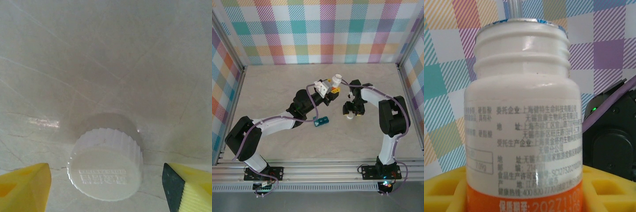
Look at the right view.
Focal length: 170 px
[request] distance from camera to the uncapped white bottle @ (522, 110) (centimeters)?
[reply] Looking through the camera, the uncapped white bottle @ (522, 110) is about 5.1 cm away.
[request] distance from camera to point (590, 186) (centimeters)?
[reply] Looking through the camera, point (590, 186) is about 6.5 cm away.
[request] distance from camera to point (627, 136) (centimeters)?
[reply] Looking through the camera, point (627, 136) is about 15.1 cm away.
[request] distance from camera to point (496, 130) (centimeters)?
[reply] Looking through the camera, point (496, 130) is about 5.2 cm away.
